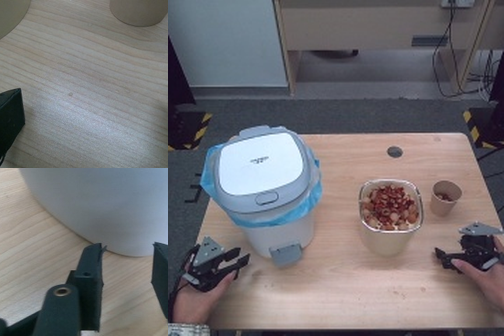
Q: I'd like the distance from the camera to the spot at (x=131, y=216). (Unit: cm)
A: 12.1 cm
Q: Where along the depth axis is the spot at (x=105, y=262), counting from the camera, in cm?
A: 16.0 cm
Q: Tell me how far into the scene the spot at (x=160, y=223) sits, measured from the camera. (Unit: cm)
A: 12.3 cm
